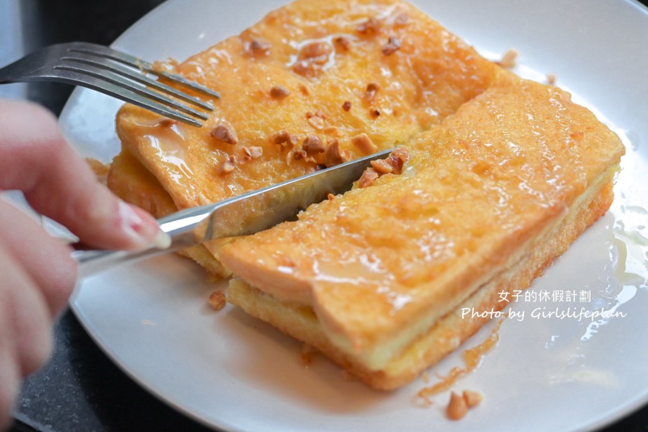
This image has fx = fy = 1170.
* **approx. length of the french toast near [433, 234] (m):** 0.110
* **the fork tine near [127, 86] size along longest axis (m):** 0.051
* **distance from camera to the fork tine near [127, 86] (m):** 0.374
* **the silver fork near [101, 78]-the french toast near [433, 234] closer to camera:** french toast
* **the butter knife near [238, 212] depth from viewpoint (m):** 0.349
